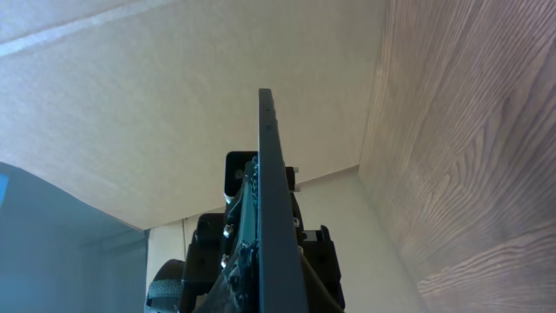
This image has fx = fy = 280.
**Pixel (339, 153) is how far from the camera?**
84.1 cm

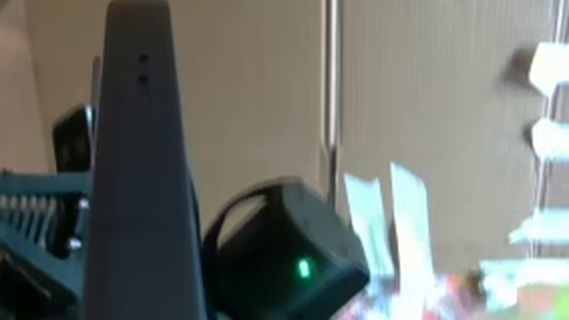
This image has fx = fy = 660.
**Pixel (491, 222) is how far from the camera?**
107.7 cm

